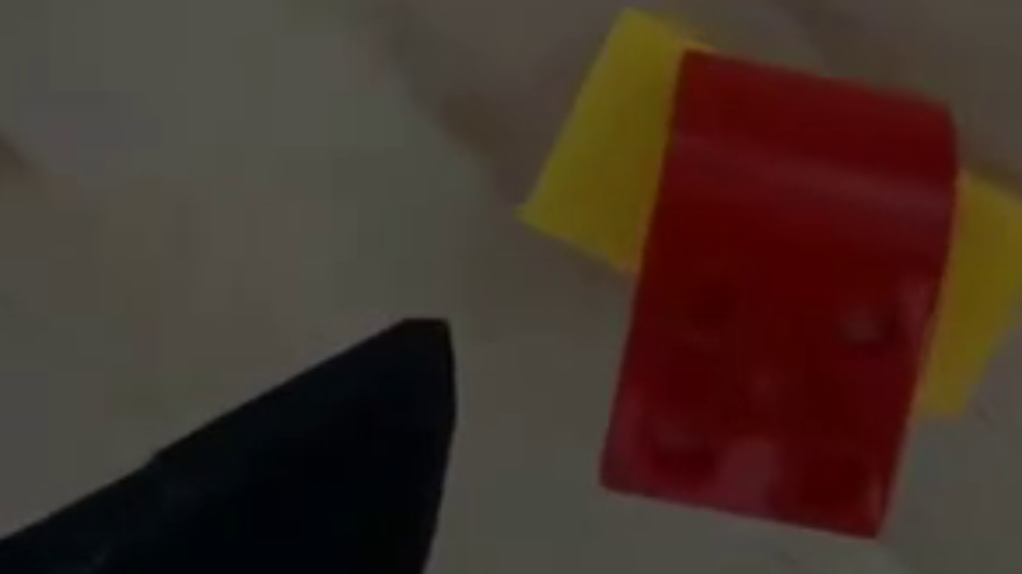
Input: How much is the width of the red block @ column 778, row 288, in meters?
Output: about 0.030 m
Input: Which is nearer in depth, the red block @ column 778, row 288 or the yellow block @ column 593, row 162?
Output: the red block
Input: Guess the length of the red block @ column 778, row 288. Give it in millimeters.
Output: about 47 mm
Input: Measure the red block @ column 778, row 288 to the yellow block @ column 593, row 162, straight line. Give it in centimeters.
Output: about 3.2 cm
